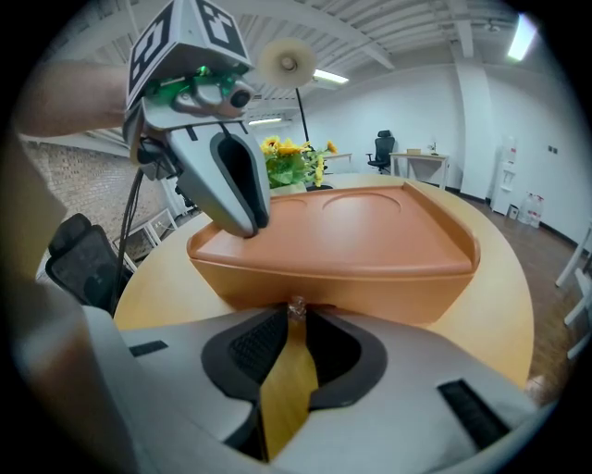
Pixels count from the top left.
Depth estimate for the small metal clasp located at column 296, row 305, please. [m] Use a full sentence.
The depth of the small metal clasp located at column 296, row 305 is 0.103 m.
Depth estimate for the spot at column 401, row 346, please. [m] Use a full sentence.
The depth of the spot at column 401, row 346 is 0.045 m.
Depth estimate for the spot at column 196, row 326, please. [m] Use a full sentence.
The depth of the spot at column 196, row 326 is 0.064 m.
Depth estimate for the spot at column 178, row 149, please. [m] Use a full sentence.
The depth of the spot at column 178, row 149 is 0.064 m.
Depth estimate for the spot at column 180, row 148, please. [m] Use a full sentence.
The depth of the spot at column 180, row 148 is 0.065 m.
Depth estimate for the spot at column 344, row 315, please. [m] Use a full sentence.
The depth of the spot at column 344, row 315 is 0.083 m.
